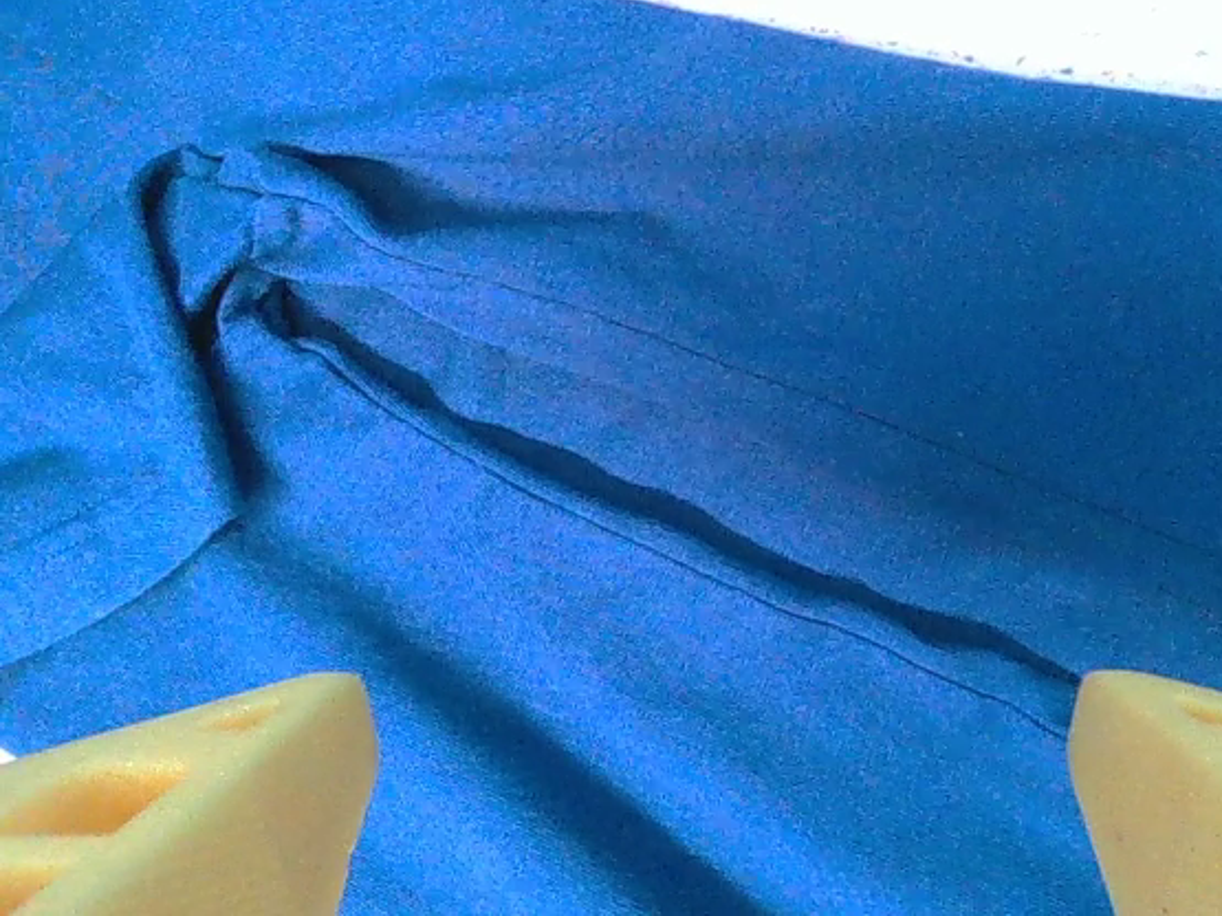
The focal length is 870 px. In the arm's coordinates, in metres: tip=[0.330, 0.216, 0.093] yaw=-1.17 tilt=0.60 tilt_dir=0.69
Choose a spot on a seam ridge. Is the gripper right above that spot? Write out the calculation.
Seam ridge: at (648, 529)
Going straight down, the gripper lands at: (794, 617)
Gap right in the image ≈ -0.030 m
Gap up in the image ≈ 0.017 m
Image right, in the arm's axes = (cos(yaw), sin(yaw)) = (cos(-1.17), sin(-1.17)) = (0.390, -0.921)
Image up, in the arm's axes = (-sin(yaw), cos(yaw)) = (0.921, 0.390)
Move = gap right × image right + gap up × image up = -0.030 × (0.390, -0.921) + 0.017 × (0.921, 0.390) = (0.004, 0.034) m
New position = tip + move = (0.330, 0.216) + (0.004, 0.034) = (0.334, 0.250) m
Distance to move = √(0.004² + 0.034²) = 0.034 m
Lined up (within 0.02 m)? 0.034 ≥ 0.02, so no
